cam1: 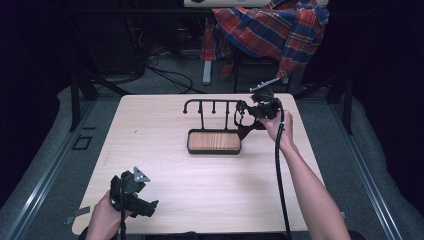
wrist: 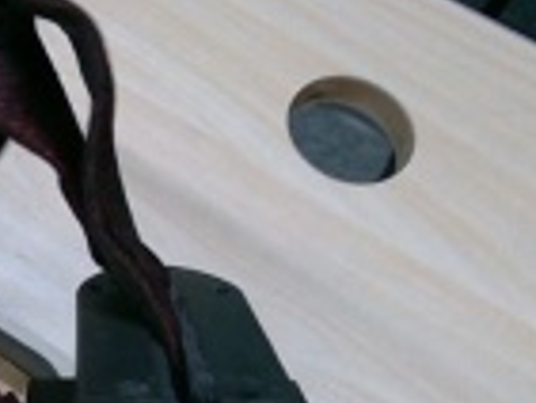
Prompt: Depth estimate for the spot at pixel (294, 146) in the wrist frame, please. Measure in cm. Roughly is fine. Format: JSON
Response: {"result_cm": 33}

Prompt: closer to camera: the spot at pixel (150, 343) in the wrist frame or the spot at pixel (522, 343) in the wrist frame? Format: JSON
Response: {"result": "spot at pixel (150, 343) in the wrist frame"}

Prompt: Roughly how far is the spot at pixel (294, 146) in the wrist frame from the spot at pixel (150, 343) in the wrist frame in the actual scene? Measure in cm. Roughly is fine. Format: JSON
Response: {"result_cm": 24}

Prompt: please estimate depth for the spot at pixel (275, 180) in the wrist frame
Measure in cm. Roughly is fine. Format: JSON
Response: {"result_cm": 32}

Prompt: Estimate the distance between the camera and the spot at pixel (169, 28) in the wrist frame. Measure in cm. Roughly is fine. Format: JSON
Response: {"result_cm": 34}

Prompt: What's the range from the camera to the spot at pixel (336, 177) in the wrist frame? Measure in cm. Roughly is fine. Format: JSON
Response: {"result_cm": 33}

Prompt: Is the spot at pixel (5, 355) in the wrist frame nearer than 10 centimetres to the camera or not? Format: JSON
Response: {"result": false}

